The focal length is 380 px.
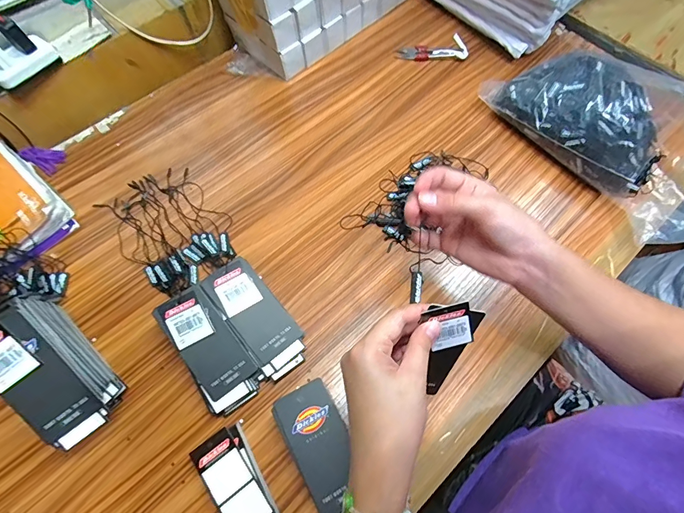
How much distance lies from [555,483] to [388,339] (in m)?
0.14

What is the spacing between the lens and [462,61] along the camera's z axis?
565 mm

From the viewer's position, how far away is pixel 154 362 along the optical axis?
1.373 feet

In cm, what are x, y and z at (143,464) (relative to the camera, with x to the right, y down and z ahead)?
(-18.1, 19.2, 37.8)

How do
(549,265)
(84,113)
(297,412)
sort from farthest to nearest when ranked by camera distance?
(84,113) → (297,412) → (549,265)

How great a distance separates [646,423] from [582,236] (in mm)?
274

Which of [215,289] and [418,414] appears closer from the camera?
[418,414]

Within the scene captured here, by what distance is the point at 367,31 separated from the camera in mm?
611

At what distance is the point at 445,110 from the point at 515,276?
1.097 ft

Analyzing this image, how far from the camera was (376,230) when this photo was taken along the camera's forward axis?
0.46m

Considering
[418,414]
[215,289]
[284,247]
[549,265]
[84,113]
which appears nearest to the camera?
[418,414]

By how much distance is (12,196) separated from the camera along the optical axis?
49.4 centimetres

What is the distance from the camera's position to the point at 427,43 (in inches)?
22.94

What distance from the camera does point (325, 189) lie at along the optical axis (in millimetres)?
487

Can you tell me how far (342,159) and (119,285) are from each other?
0.980 feet

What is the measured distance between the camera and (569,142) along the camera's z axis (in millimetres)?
447

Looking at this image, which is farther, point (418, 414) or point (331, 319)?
point (331, 319)

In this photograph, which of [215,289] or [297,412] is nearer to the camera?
[297,412]

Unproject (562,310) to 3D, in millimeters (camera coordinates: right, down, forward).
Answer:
(185, 45, 304)

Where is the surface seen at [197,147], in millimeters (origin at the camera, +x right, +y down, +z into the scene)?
(-187, -144, 531)

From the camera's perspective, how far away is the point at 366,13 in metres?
0.59

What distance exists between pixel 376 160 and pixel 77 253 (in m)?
0.37

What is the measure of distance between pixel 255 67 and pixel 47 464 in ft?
1.73
